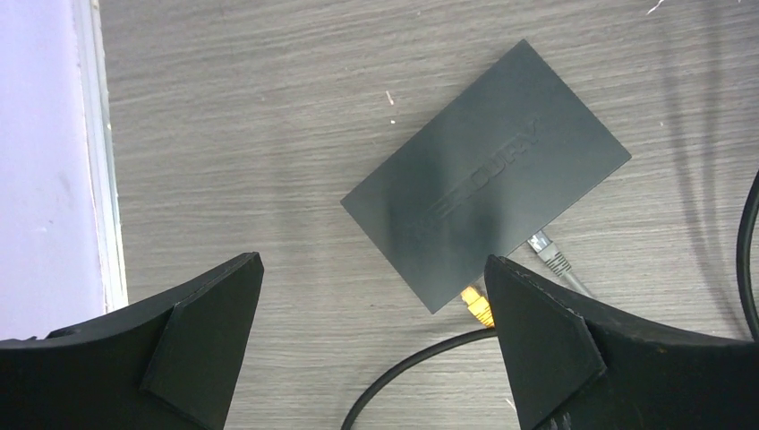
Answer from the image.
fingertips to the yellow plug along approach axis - 4.2 centimeters
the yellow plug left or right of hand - right
